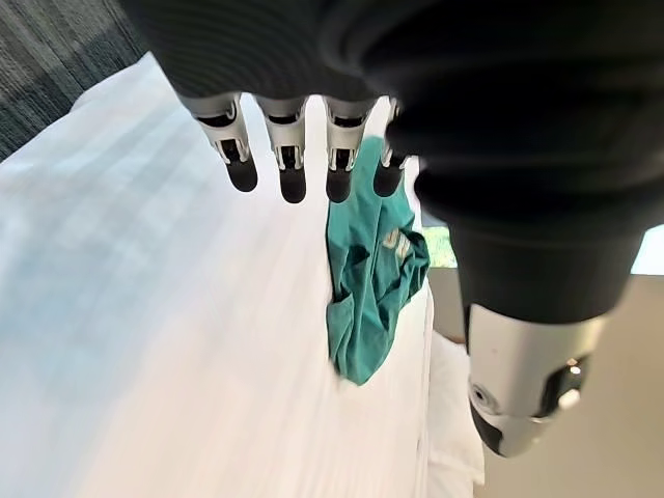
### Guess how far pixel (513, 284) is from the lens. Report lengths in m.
about 0.062 m

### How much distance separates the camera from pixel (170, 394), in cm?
about 17.5 cm

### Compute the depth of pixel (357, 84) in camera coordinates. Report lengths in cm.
about 6.8 cm

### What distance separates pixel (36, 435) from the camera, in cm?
about 14.4 cm

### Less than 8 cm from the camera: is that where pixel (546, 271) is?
yes

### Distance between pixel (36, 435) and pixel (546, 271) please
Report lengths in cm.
about 20.7 cm

